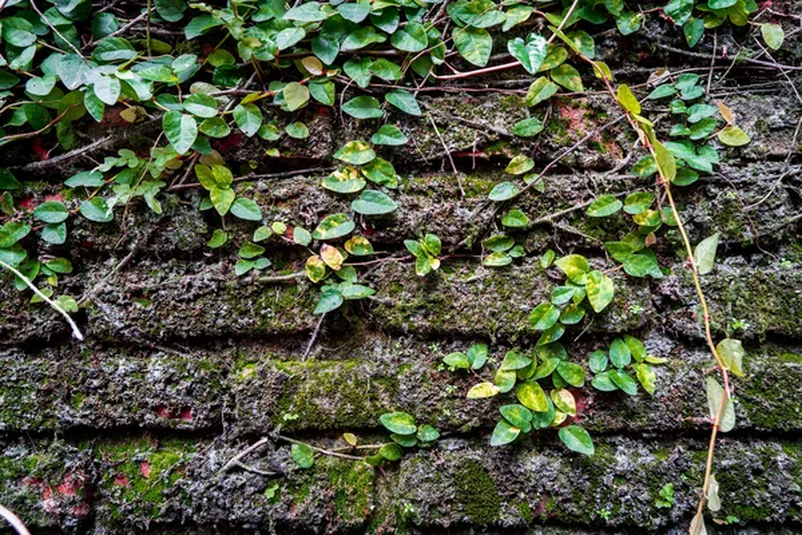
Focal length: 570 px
At its longest, the vine stem @ [706, 313] measures roughly 352 mm.
Physically, out of the green leaf @ [717, 405] and the small twig @ [257, 177], the larger is the small twig.
The small twig @ [257, 177] has a depth from the camera of 496 mm.
The object referred to as the thin branch @ [448, 155] is roughly 78 mm long.
Seen from the camera, the vine stem @ [706, 313] lies at a depth of 444 mm.
The green leaf @ [717, 405] appears at a camera distance of 424 mm.
